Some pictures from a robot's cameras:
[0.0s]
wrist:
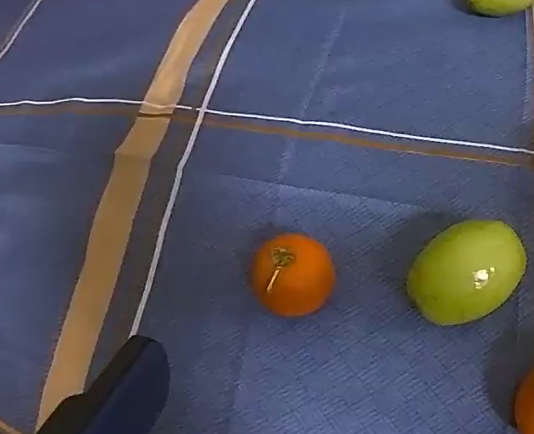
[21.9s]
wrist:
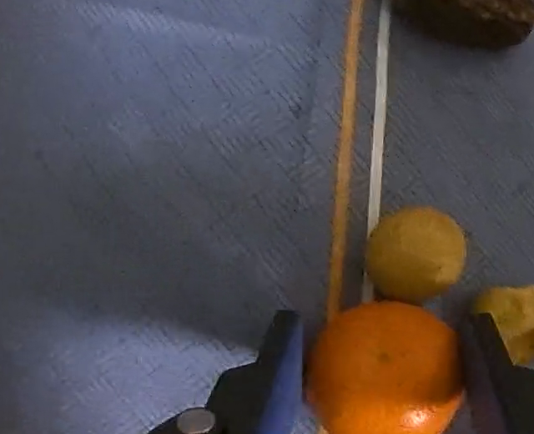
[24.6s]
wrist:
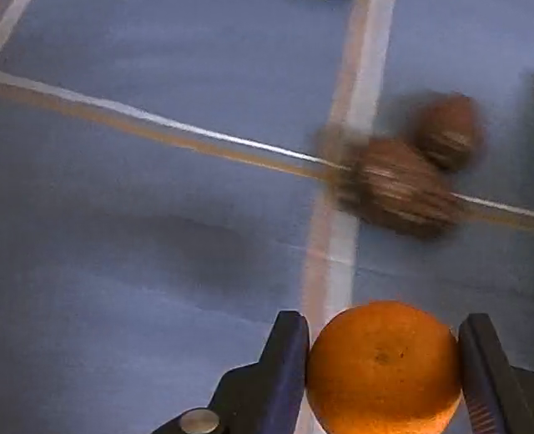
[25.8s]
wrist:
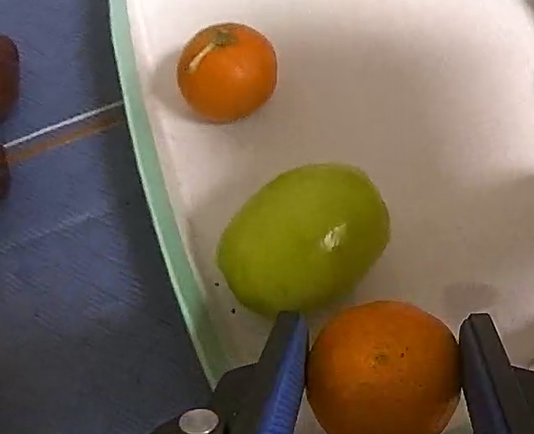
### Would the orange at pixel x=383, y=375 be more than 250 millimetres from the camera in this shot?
Nope

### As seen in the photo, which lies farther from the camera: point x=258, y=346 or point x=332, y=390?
point x=258, y=346

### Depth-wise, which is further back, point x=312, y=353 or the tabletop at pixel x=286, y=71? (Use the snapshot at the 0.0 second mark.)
tabletop at pixel x=286, y=71

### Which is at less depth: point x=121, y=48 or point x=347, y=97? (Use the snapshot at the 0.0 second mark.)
point x=347, y=97

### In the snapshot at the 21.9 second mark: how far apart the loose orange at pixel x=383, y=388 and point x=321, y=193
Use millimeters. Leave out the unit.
57

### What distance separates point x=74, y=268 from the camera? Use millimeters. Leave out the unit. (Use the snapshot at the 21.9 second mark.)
132

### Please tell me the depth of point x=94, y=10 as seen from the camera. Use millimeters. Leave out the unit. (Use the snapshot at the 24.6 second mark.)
253

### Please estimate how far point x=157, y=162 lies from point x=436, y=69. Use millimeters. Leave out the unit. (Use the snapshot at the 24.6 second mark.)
152

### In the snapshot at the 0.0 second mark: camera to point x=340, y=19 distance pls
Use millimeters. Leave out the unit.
308

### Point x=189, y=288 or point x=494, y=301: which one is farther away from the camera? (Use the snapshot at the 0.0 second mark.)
point x=189, y=288

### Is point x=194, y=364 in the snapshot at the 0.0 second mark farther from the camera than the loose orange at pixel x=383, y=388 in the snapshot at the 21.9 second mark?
Yep

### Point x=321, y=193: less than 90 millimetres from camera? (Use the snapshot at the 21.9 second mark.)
Nope

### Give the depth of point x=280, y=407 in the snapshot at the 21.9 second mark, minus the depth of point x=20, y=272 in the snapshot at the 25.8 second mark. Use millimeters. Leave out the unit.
-82

